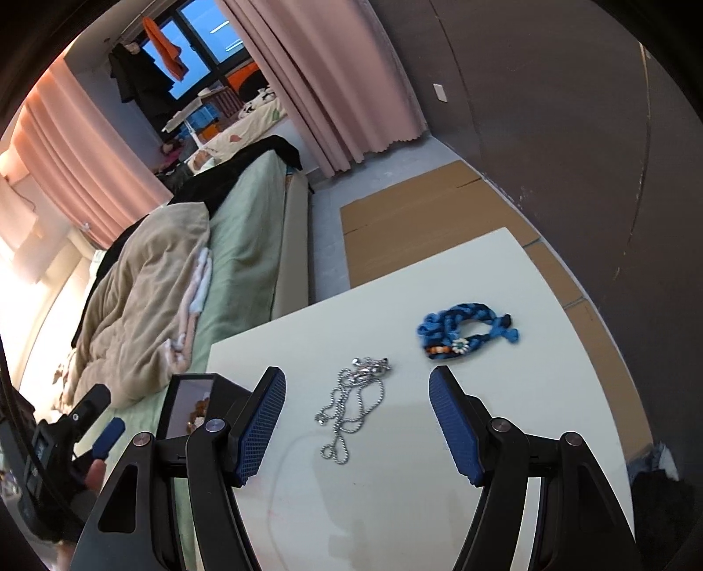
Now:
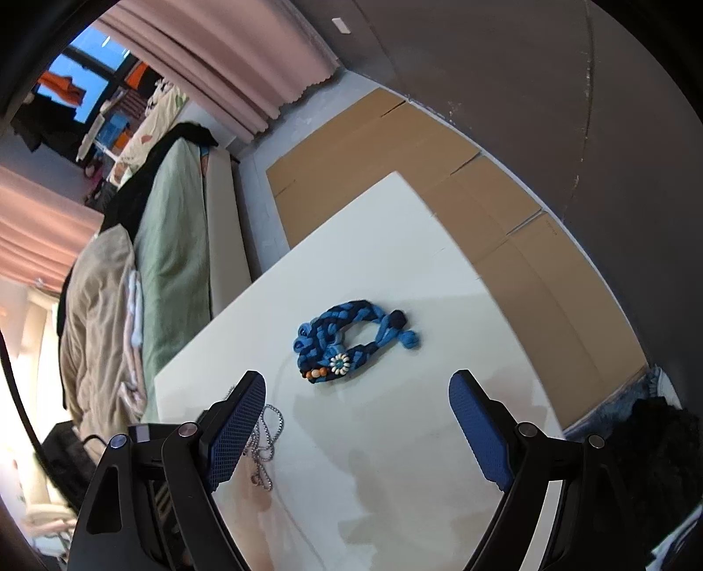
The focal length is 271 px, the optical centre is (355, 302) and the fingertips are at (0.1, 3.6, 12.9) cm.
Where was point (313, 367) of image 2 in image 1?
[438, 345]
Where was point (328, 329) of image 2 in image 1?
[456, 318]
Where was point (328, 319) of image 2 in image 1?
[457, 311]
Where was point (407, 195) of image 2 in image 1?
[514, 245]
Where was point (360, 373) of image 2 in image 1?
[471, 355]
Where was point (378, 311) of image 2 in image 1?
[492, 314]
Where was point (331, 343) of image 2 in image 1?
[453, 330]
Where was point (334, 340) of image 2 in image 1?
[456, 328]
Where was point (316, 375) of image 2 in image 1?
[440, 351]
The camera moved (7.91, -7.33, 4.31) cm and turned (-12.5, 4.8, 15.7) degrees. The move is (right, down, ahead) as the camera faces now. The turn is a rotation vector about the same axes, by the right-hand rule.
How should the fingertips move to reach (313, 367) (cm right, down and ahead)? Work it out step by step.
In image 1: (438, 345)
Lens distortion: small
Without the rotation = (438, 345) rotated by (12.5, -4.8, -15.7) degrees = (414, 266)
Parallax in x = 414 - 313 = 101 px
Pixels from centre = 414 - 355 = 59 px
Depth = (focal length · move right - pixels from centre · move ahead) / parallax = (271 · 7.91 - 59 · 4.31) / 101 = (2143.61 - 254.29) / 101 = 1889.32 / 101 = 18.7 cm
Right of the camera = (x - centre x) · depth / focal length = (313 - 355) · 18.7 / 271 = -2.9 cm
Down from the camera = (y - centre y) · depth / focal length = (367 - 302) · 18.7 / 271 = 4.5 cm
From the fingertips = (right, down, depth) - fingertips = (-2.9, 4.5, 18.7) - (0.1, 3.6, 12.9) = (-3.0, 0.9, 5.8) cm
Would closing now pinch that exact spot? no
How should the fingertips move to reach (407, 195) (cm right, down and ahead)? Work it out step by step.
In image 1: (514, 245)
Lens distortion: too large to triangulate
Depth ≈ 19.2 cm
Right of the camera ≈ 4.0 cm
Down from the camera ≈ -8.2 cm
From the fingertips = (right, down, depth) - fingertips = (4.0, -8.2, 19.2) - (0.1, 3.6, 12.9) = (3.9, -11.8, 6.3) cm
Would closing now pinch that exact spot? no
